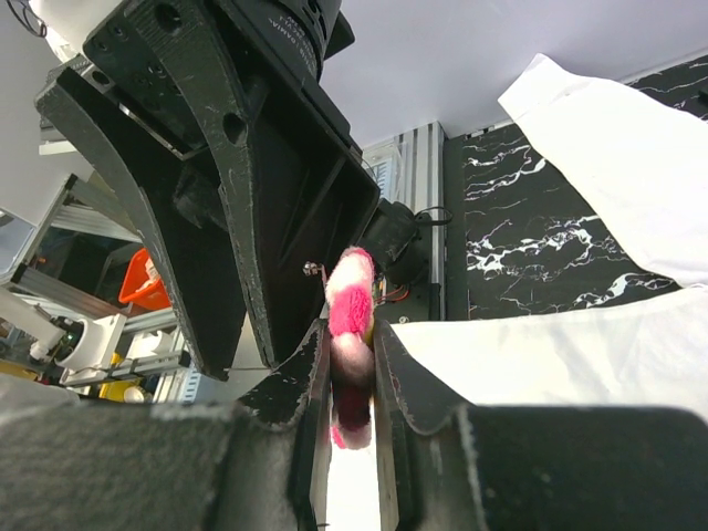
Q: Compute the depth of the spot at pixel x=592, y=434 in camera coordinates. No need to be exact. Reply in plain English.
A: I'd estimate 3 cm.
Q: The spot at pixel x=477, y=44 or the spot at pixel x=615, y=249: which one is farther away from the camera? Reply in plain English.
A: The spot at pixel x=477, y=44 is further away.
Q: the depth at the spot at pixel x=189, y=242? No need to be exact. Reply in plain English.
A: It's about 18 cm away.
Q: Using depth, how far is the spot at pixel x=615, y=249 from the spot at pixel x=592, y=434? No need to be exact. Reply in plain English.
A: Close to 55 cm.
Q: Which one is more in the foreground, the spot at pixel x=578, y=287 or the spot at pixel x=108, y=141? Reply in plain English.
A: The closer one is the spot at pixel x=108, y=141.
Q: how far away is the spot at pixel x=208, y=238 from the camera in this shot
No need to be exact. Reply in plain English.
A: I'd estimate 18 cm.
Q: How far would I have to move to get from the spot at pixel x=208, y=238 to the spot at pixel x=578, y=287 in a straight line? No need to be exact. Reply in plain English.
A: Roughly 46 cm.
